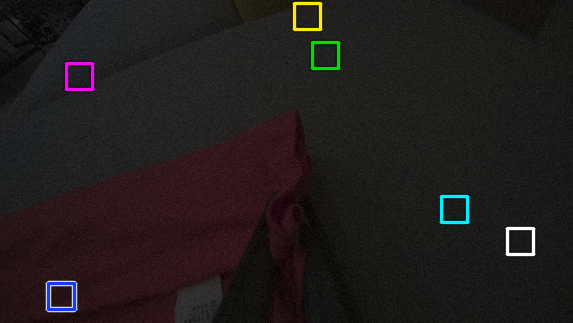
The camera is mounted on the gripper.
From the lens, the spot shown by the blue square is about 12 cm away.
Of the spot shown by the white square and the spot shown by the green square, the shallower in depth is the spot shown by the white square.
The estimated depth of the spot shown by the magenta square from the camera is 46 cm.
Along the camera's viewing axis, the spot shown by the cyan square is 13 cm out.
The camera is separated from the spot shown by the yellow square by 29 cm.
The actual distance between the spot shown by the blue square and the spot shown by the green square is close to 28 cm.
